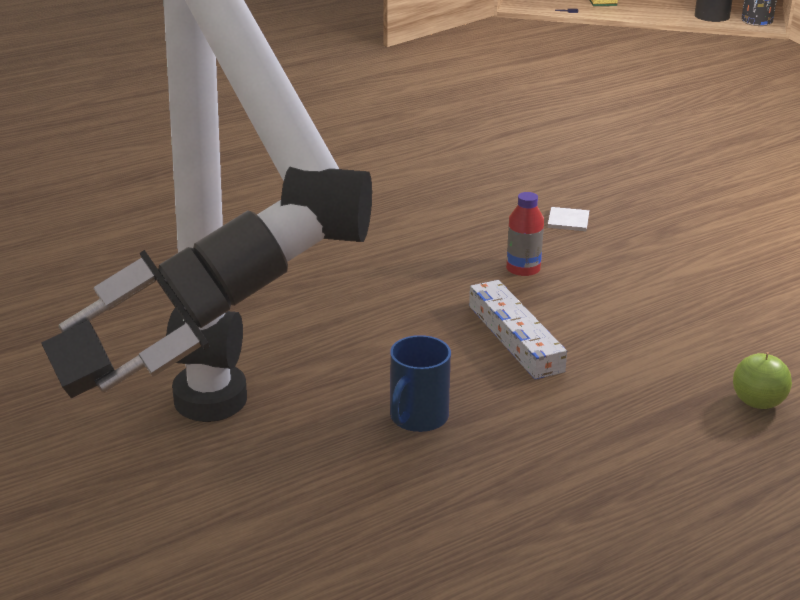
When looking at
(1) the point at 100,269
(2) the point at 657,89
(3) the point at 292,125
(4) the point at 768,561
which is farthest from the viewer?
(2) the point at 657,89

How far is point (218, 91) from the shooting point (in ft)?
8.333

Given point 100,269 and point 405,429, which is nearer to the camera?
point 405,429

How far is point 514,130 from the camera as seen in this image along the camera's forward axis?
2.373 metres

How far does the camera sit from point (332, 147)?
2.298 meters

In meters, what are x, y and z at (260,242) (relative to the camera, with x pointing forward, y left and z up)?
(1.173, 0.134, 0.055)

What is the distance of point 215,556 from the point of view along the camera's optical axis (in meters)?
1.345

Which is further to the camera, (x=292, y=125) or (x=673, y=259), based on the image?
(x=673, y=259)

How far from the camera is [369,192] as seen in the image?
123.8 cm

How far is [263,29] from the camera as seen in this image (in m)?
2.883

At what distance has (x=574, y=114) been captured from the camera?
2444 mm

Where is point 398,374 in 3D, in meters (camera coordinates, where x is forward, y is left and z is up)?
(1.511, 0.002, -0.092)

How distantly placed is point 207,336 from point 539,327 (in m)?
0.469

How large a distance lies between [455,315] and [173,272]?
26.71 inches

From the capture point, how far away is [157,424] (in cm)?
155.2

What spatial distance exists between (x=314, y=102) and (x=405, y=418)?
1.129m

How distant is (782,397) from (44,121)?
5.022 ft
